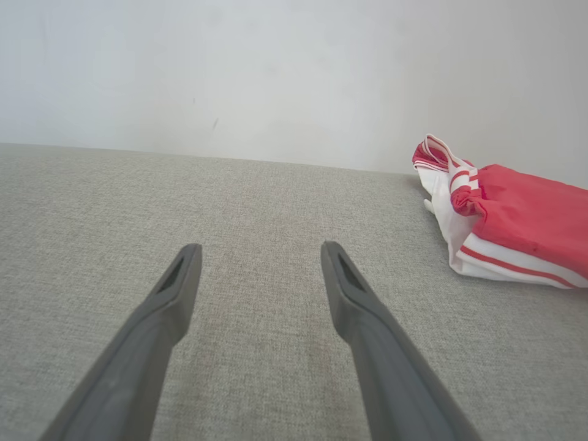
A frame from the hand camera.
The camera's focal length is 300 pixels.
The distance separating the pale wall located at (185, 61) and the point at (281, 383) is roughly 49 cm.
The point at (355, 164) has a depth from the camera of 52 cm.
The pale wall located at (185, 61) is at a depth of 46 cm.
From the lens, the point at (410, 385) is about 6 cm away.
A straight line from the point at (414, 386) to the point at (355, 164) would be 49 cm long.
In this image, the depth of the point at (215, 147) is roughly 52 cm.
